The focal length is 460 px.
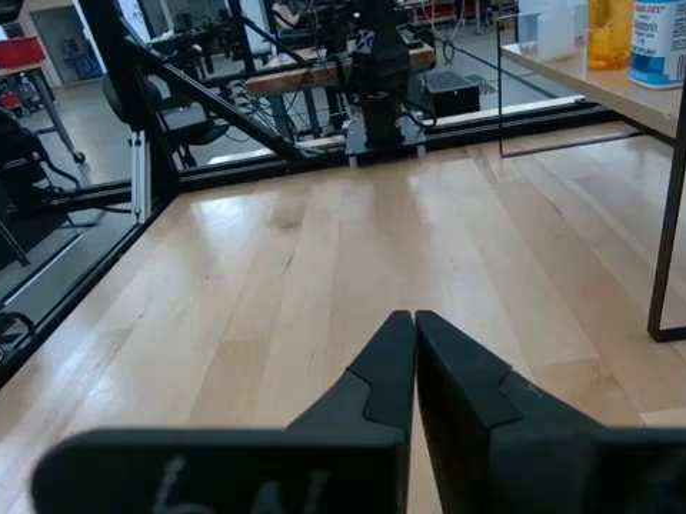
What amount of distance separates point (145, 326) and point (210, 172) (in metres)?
0.409

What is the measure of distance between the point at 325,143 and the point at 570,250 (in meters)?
0.469

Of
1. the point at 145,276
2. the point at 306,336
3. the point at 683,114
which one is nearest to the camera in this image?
the point at 683,114

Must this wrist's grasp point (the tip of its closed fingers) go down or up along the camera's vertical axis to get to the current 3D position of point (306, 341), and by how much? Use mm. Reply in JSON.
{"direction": "down", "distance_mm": 50}

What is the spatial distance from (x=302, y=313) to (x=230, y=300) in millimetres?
85

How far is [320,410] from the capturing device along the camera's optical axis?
6.3 centimetres

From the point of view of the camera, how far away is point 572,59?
423 millimetres

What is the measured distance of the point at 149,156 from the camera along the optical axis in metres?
0.720

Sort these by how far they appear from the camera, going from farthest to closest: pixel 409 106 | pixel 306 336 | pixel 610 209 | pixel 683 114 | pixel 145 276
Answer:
pixel 409 106, pixel 145 276, pixel 610 209, pixel 306 336, pixel 683 114

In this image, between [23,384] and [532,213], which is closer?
[23,384]

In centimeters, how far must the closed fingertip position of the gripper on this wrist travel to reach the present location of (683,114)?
22.2

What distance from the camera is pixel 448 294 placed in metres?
0.390

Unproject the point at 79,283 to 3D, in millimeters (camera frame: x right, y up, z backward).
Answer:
(-302, -30, -545)

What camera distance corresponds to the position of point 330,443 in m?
0.035

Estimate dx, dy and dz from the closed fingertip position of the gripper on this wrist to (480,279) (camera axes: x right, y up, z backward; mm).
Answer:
(105, -1, -291)

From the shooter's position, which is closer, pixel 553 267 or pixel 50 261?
pixel 553 267

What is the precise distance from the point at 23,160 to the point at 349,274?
1.908 feet

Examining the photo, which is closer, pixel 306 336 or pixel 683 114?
pixel 683 114

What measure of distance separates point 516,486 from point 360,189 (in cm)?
60.1

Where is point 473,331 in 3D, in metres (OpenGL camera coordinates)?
(0.099, -0.057, -0.342)

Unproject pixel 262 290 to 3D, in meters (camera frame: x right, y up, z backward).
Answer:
(-0.078, -0.033, -0.456)

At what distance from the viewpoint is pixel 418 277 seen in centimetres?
42.1

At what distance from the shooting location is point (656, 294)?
0.284m

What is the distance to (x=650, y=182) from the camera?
0.495 metres

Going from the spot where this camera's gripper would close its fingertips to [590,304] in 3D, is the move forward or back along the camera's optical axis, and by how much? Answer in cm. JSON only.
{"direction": "forward", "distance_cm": 23.2}

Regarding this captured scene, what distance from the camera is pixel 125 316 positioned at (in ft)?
1.525

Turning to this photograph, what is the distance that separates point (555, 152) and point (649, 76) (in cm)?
34.8
